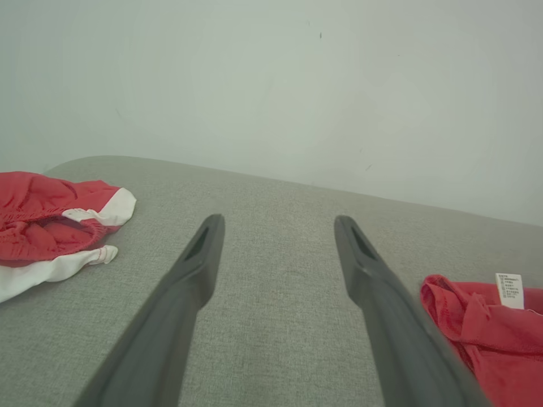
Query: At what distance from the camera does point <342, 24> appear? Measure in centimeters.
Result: Approx. 52.5 centimeters.
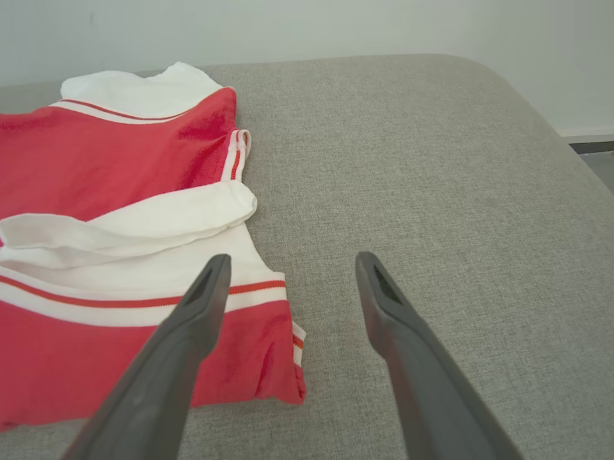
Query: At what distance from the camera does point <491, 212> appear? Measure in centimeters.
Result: Approx. 22.0 centimeters.
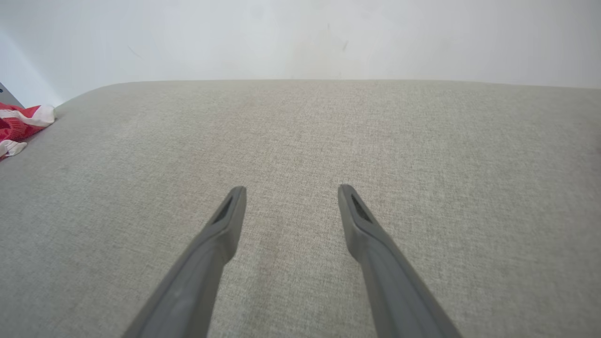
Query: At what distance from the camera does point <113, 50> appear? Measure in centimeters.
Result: Approx. 61.4 centimeters.
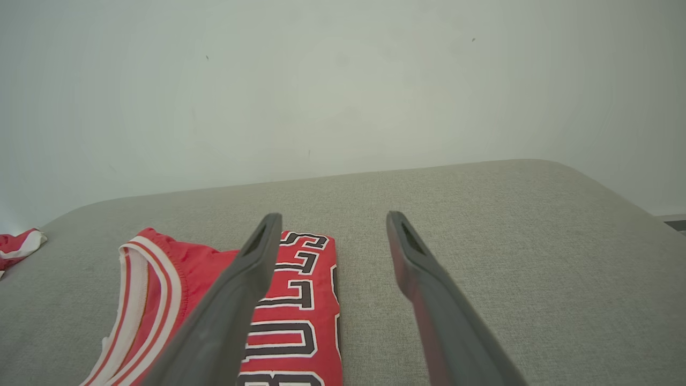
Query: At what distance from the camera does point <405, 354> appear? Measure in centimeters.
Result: Approx. 20.0 centimeters.
